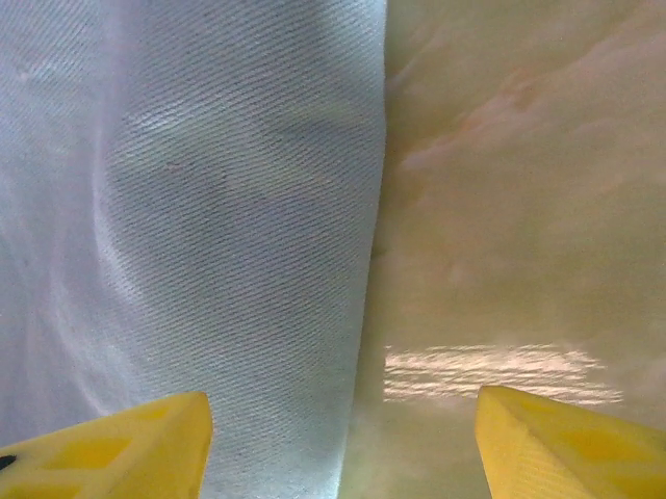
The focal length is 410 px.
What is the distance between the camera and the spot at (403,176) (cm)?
Approximately 12.3 centimeters
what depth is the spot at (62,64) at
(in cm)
Approximately 15.4 centimeters
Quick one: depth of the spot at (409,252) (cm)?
Approximately 12.8 centimeters
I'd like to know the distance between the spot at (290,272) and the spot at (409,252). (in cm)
Approximately 3.8 centimeters
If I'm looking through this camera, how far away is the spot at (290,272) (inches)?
Approximately 4.9 inches
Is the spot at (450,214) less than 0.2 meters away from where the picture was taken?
Yes
